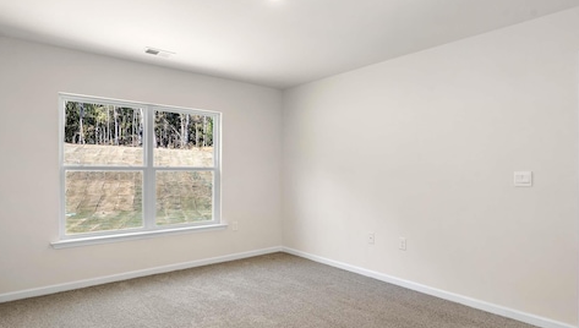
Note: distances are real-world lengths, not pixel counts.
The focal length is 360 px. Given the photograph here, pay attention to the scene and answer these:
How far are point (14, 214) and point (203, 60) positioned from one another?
96.5 inches

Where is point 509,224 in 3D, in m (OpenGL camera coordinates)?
(1.90, -0.53, -3.09)

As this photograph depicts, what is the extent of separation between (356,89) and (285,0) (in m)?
1.95

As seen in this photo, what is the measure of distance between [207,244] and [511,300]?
11.3 ft

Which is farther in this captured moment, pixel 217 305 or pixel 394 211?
pixel 394 211

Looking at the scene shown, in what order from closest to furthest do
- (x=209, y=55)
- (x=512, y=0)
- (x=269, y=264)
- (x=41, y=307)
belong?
(x=512, y=0), (x=41, y=307), (x=209, y=55), (x=269, y=264)

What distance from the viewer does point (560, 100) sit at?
283cm

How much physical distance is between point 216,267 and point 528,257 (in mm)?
3393

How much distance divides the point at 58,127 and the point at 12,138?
40cm

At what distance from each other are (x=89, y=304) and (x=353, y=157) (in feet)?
10.5

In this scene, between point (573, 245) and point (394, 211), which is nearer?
point (573, 245)

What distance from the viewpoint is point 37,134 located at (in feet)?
11.8

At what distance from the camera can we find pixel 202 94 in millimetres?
4775

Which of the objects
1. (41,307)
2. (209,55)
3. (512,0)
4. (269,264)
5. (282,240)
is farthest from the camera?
(282,240)

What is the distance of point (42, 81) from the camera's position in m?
3.62

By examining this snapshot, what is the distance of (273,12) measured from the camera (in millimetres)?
2914

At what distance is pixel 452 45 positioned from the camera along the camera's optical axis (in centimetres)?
352

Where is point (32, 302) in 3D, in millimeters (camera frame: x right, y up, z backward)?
(-2401, -1301, -3326)

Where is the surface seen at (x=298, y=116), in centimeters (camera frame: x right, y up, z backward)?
(13, 68, -529)

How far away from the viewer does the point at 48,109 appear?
3659 mm

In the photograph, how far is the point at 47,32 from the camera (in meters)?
3.32

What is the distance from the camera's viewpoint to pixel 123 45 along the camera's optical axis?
12.0 ft

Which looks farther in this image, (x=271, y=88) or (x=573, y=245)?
(x=271, y=88)
